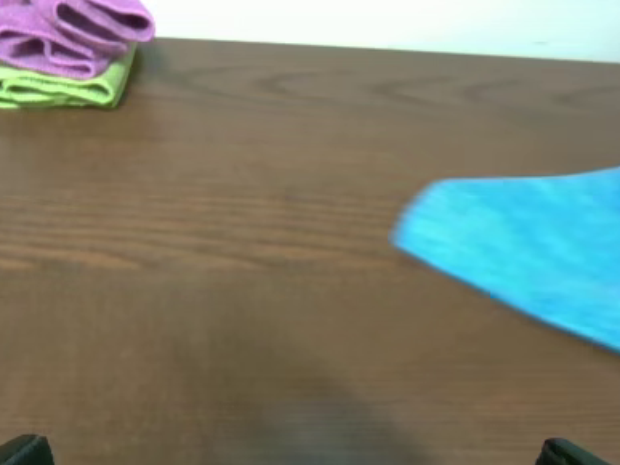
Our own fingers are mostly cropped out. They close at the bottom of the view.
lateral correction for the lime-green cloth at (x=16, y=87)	Left.
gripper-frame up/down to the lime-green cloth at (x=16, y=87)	28 mm up.
